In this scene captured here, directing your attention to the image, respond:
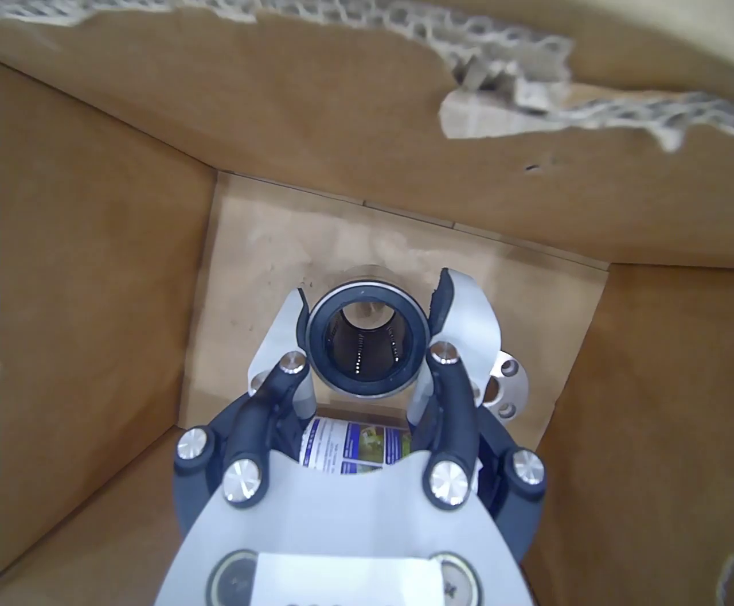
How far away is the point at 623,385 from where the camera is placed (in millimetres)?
151

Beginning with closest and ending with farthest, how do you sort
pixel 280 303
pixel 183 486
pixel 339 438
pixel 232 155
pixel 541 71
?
1. pixel 541 71
2. pixel 183 486
3. pixel 232 155
4. pixel 339 438
5. pixel 280 303

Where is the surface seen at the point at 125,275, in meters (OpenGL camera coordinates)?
(-0.131, 0.011, -0.146)

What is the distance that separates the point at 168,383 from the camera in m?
0.205

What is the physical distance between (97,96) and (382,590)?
0.169m

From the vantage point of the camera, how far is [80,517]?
0.452 feet

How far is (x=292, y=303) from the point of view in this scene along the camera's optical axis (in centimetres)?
11.4

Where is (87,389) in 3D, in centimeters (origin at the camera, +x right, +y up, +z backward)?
(-14.8, -5.2, -13.7)

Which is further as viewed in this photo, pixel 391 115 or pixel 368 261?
pixel 368 261

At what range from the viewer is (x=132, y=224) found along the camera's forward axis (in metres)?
0.142

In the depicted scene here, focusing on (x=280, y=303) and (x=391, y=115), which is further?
(x=280, y=303)

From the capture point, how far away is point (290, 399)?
0.084 m

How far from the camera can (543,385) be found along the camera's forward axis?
0.646 ft

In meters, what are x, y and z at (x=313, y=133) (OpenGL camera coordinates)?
(-0.017, 0.056, -0.093)

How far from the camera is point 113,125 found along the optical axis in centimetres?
11.5

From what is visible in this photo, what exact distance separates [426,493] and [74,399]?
0.591 feet

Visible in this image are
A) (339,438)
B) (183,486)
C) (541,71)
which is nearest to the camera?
(541,71)

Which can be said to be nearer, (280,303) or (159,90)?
(159,90)

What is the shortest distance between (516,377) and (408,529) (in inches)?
6.10

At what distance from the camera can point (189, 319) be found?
0.214 meters

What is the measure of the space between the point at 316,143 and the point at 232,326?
6.45 inches

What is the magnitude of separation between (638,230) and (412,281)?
0.407 ft

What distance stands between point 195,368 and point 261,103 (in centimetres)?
21.6
